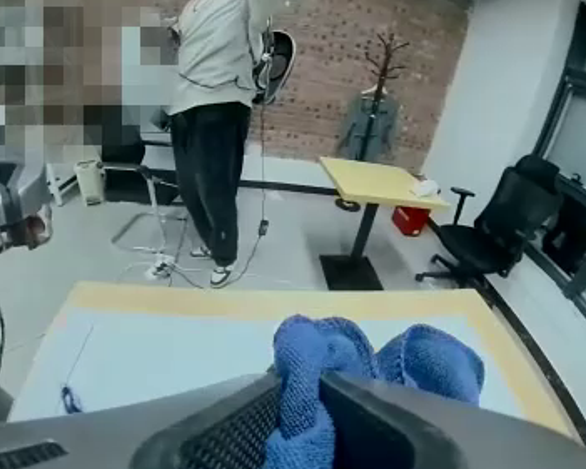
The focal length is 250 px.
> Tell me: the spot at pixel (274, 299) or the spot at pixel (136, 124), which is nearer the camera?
The spot at pixel (274, 299).
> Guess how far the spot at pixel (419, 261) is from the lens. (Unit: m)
About 2.12 m.
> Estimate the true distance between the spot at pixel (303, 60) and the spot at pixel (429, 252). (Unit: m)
About 2.25 m.
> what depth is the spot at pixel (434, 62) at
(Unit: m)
About 2.26 m.
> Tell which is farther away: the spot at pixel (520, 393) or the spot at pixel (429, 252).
The spot at pixel (429, 252).
